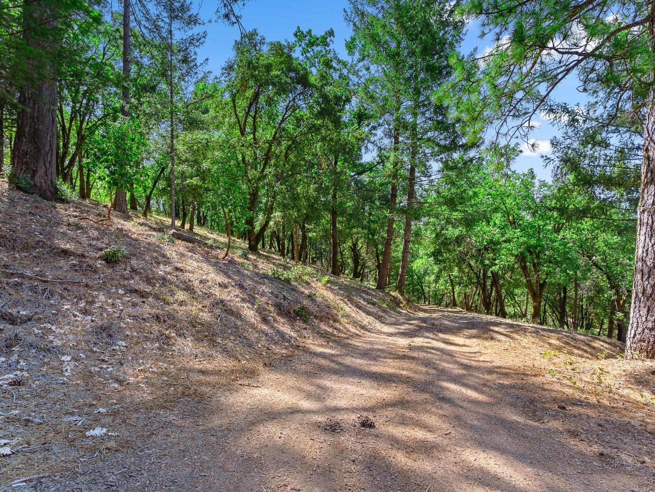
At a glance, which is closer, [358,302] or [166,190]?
[358,302]

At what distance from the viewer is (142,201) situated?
37256 mm

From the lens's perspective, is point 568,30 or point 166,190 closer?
point 568,30

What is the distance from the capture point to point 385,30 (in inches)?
514

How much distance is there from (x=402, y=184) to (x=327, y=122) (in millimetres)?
4728

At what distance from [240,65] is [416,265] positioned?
2029 centimetres

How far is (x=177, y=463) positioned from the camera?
2334 millimetres

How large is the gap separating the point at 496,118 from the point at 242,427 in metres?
6.06

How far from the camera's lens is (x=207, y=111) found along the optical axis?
1581cm

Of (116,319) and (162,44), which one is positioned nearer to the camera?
(116,319)

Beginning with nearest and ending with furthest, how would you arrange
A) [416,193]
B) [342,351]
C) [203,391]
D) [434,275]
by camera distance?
[203,391]
[342,351]
[416,193]
[434,275]

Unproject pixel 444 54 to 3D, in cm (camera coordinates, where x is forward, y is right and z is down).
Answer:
(1293, 460, -758)

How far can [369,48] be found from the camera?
13669mm

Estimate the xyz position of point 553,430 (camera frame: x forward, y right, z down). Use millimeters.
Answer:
(3224, 2188, 1792)

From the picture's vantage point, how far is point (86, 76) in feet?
15.6

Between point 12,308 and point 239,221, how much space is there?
23.8 ft

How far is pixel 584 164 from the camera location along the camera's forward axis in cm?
956

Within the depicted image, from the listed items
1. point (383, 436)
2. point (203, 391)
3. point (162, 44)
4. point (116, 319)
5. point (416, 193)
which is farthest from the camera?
point (416, 193)

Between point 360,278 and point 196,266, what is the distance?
2401 cm

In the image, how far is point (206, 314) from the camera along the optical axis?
19.0 feet

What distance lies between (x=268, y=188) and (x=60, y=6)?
36.9 ft

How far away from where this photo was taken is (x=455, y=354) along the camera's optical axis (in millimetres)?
6306

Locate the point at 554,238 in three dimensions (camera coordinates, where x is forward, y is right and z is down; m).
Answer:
(16.39, 11.17, -0.38)
